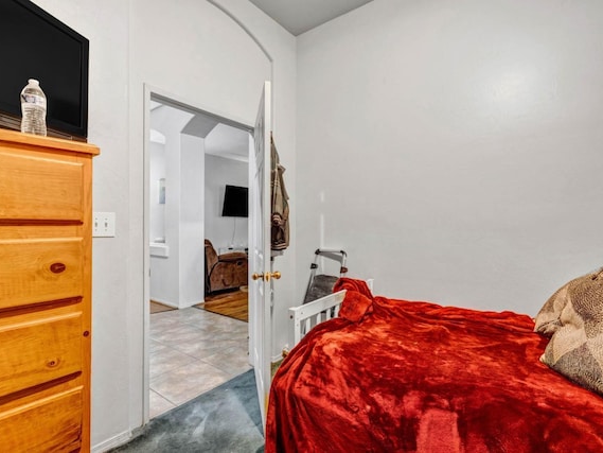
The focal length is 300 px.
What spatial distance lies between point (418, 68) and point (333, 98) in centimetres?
77

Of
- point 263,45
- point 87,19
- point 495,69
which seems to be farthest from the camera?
point 263,45

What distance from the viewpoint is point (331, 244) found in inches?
109

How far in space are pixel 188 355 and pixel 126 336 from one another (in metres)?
1.24

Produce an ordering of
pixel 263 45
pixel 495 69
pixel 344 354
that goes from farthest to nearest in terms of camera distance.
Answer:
pixel 263 45, pixel 495 69, pixel 344 354

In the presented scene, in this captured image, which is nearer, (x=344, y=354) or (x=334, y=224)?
(x=344, y=354)

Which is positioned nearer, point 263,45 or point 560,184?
point 560,184

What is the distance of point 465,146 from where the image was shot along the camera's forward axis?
2.08 m

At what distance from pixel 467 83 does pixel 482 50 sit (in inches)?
8.7

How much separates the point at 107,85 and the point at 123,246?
3.00 ft

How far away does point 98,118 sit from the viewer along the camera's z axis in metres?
1.68

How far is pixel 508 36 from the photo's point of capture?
1.91 metres

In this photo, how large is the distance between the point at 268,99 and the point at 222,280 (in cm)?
433

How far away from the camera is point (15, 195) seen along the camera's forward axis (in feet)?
3.10

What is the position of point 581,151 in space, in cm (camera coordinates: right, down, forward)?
(167, -45, 169)

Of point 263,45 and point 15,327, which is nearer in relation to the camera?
point 15,327

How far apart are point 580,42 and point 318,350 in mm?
2314

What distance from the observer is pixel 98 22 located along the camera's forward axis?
1.67 meters

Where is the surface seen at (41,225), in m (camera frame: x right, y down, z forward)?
(-0.84, 0.00, 1.01)

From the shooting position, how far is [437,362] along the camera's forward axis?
1.24m

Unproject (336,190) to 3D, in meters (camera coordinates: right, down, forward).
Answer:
(0.33, -0.33, 2.73)

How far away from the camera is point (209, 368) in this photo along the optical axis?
105 inches

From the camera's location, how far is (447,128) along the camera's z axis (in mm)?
2150
